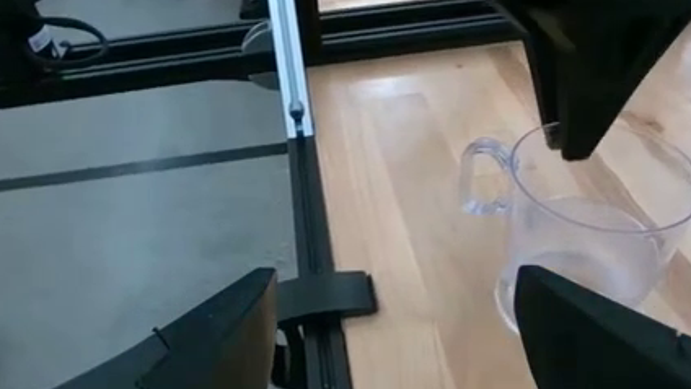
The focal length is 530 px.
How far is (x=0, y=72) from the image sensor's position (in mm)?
442

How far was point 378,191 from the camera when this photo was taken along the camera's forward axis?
342 mm

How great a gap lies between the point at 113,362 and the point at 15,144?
231.4cm

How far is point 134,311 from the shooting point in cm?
135.5

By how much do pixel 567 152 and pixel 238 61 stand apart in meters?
0.312

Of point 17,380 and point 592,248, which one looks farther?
point 17,380

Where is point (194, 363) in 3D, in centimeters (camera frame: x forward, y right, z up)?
(6.4, -1.9, -2.1)

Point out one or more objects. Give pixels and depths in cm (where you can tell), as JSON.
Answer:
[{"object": "small clear glass", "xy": [595, 235]}, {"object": "handle", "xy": [481, 179], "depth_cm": 34.2}]

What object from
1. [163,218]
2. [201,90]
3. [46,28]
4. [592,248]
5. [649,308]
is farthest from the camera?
[201,90]

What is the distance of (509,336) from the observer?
253 mm

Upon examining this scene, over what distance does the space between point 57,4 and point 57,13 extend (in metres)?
0.184

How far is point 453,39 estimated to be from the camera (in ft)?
1.570

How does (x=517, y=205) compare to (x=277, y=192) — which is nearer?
(x=517, y=205)

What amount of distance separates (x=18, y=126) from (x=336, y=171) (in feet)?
7.234

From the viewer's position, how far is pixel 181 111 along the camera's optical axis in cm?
209.4

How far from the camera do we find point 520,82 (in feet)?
1.409

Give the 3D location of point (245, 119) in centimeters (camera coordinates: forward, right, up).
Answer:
(201.9, -38.4, 28.7)

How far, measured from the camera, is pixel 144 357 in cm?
6.6
